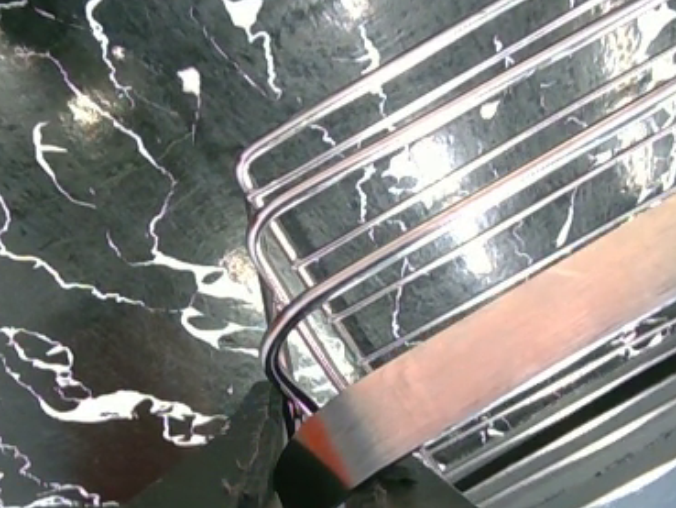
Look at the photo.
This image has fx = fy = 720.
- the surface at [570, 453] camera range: 39.9 cm.
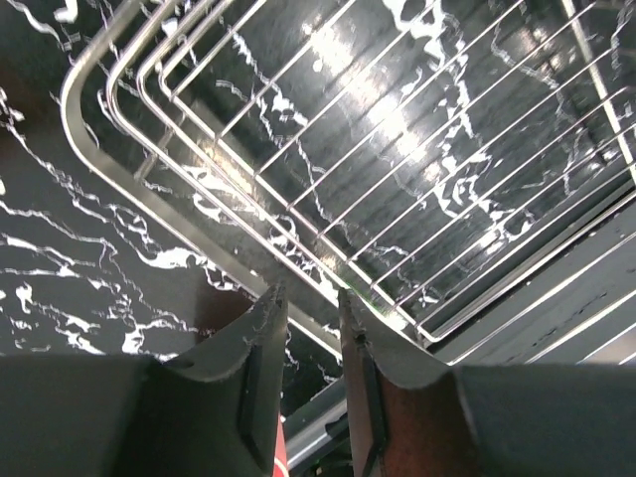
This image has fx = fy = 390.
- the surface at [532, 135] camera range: 26.4 cm.
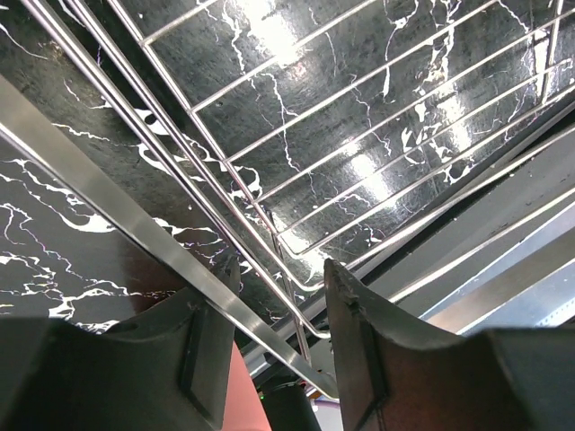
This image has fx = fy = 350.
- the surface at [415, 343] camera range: 6.2 cm.
